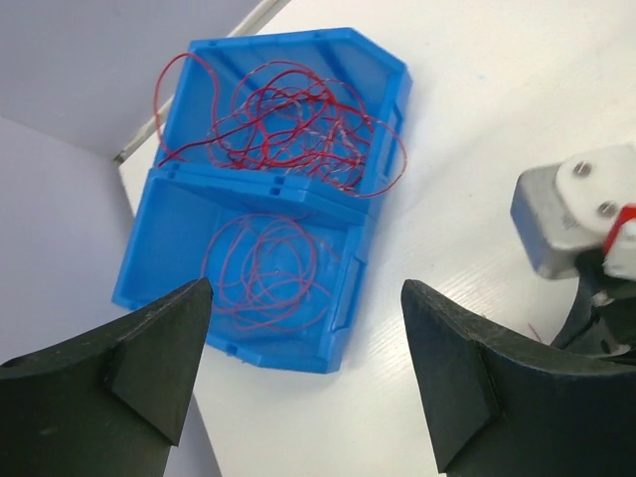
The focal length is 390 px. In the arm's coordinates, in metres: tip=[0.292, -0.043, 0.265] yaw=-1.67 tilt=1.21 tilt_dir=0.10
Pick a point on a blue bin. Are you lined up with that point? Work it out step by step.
Blue bin: at (184, 208)
Spot straight below the gripper: (439, 324)
Gap right in the picture ≈ -0.264 m
Gap up in the picture ≈ 0.138 m
Picture right, in the arm's axes = (cos(yaw), sin(yaw)) = (cos(-1.67), sin(-1.67)) = (-0.099, -0.995)
Picture up, in the arm's axes = (-sin(yaw), cos(yaw)) = (0.995, -0.099)
Move = gap right × picture right + gap up × picture up = -0.264 × (-0.099, -0.995) + 0.138 × (0.995, -0.099) = (0.163, 0.249) m
New position = tip + move = (0.292, -0.043) + (0.163, 0.249) = (0.455, 0.206) m
Distance to move = √(0.163² + 0.249²) = 0.298 m
Lined up (within 0.02 m)? 0.298 ≥ 0.02, so no
